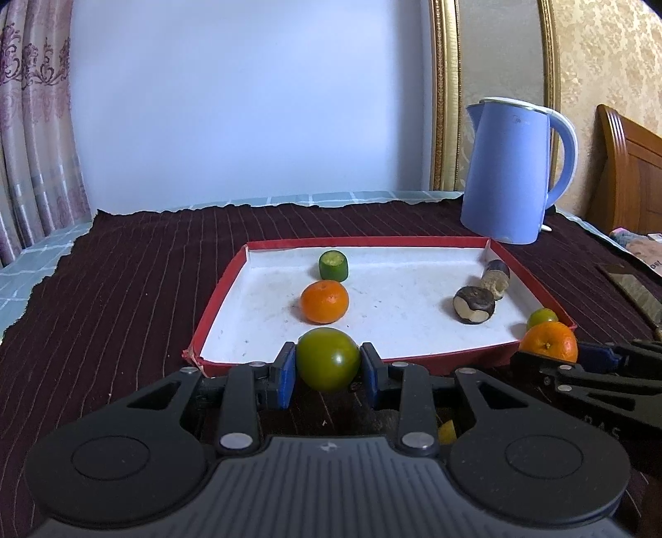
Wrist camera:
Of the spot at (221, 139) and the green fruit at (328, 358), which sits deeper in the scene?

The spot at (221, 139).

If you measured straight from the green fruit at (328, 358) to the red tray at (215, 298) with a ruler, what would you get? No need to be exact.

0.17 metres.

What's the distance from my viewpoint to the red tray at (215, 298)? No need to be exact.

0.27 metres.

